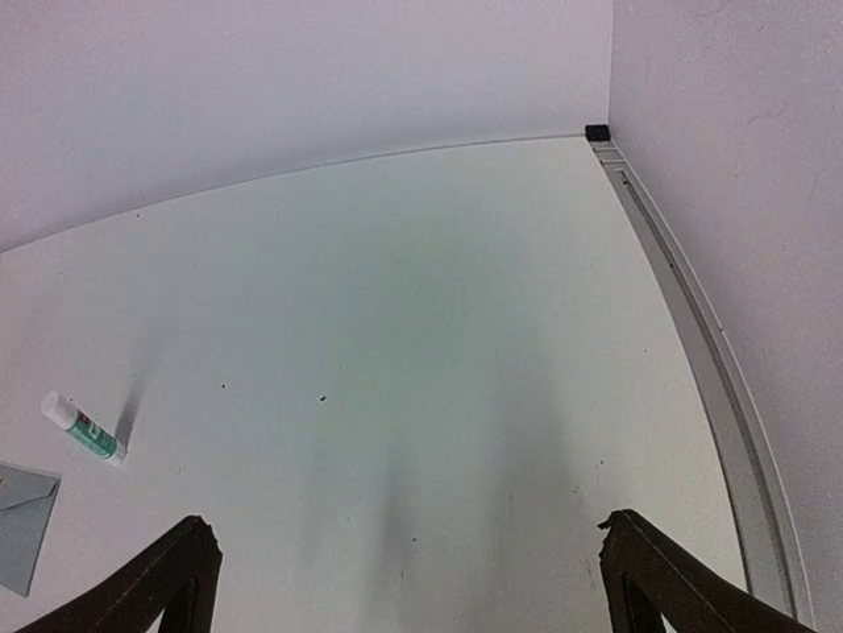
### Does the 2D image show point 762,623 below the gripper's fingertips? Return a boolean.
True.

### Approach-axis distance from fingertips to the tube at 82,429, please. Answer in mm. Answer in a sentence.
That'd be 141 mm.

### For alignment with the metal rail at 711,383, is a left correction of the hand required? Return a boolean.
False

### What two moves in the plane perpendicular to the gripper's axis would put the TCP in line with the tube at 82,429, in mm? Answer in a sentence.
The in-plane displacement from the gripper axis to the tube at 82,429 amounts to 237 mm to the left and 101 mm down.

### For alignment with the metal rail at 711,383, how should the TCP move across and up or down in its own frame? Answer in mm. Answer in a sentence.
You'd move 215 mm to the right and 74 mm down.

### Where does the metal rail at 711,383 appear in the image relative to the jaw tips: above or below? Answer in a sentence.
In the image, the metal rail at 711,383 is above the jaw tips.

